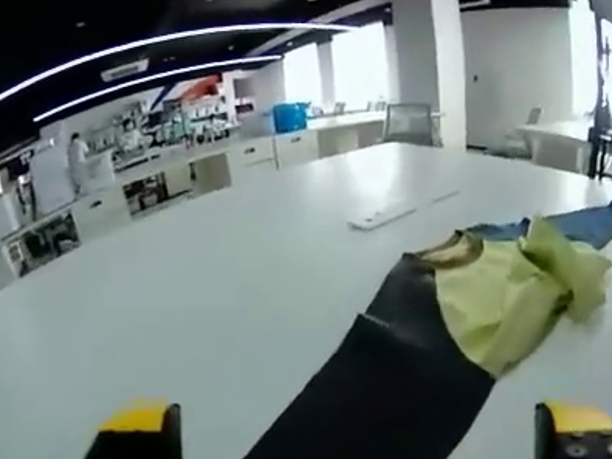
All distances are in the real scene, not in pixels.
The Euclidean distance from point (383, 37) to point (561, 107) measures 336 cm.
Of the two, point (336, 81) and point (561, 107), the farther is point (336, 81).
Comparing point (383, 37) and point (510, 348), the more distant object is point (383, 37).
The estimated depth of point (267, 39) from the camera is 652 cm.
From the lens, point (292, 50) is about 700 cm away.
